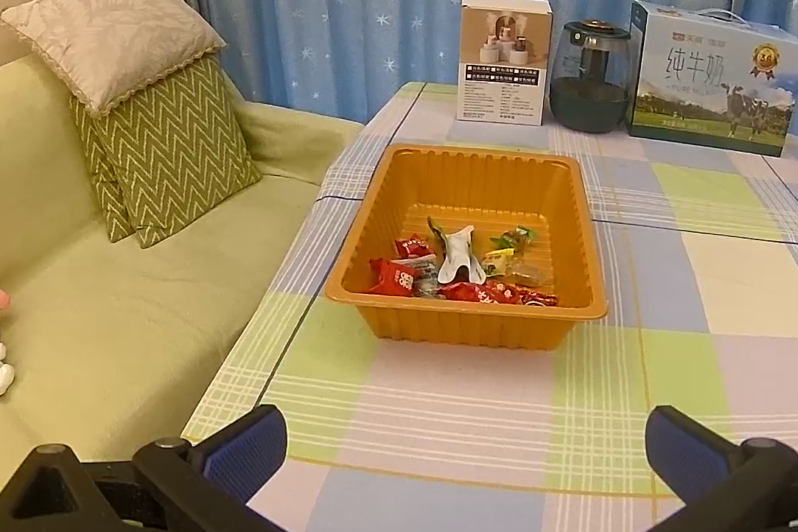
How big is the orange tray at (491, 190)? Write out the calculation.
Real span: about 21.2 cm
Edges: (347, 237), (598, 255)
Span in pixels = sqrt((598 - 347)^2 + (255 - 237)^2) = 252 px
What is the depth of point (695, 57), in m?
0.73
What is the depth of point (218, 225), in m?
1.17
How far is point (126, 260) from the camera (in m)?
1.05
